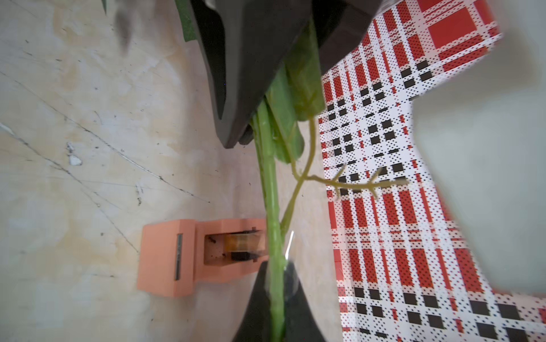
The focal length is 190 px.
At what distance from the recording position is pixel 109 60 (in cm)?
16.6

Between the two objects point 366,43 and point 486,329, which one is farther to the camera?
point 366,43

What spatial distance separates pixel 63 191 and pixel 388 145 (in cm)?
55.8

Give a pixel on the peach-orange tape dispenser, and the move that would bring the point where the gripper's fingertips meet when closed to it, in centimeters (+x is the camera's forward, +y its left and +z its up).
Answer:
(168, 257), offset (3.3, 7.2, -0.5)

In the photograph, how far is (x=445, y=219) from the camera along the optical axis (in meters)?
0.38

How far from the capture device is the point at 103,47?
0.542ft

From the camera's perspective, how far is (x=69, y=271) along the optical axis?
0.403 feet

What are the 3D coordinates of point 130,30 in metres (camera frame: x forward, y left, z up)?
(0.186, 0.141, 0.125)

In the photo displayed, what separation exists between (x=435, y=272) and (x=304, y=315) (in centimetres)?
45.8

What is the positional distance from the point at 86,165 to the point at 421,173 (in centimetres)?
54.3

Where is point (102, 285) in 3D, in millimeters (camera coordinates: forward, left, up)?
(134, 121, -77)

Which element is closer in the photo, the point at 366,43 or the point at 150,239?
the point at 150,239

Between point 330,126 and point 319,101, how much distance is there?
1.775ft

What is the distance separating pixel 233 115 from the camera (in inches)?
3.63

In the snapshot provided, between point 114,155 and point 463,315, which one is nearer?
point 114,155

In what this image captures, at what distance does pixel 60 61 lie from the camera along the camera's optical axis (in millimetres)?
141

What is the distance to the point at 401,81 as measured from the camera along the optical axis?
490 millimetres

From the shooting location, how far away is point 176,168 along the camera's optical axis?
19.4 cm
